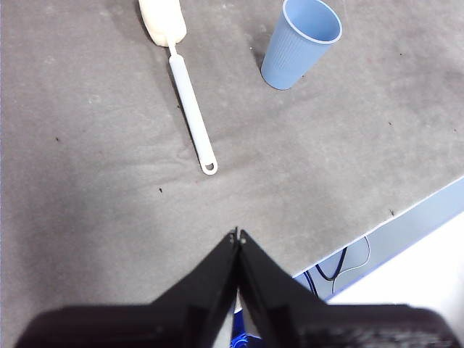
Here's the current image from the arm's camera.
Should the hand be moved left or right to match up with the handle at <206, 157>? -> left
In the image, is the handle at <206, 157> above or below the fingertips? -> above
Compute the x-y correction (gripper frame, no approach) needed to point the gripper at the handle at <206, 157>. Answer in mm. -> left: 37, then down: 47
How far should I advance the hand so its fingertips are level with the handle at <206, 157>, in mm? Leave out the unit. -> 262
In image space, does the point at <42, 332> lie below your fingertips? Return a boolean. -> true
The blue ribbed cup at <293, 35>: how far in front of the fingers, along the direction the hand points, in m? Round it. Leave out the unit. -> 0.32
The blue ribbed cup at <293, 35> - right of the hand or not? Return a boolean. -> true
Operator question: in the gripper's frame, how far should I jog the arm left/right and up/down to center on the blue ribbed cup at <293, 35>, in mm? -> right: 68, then up: 89
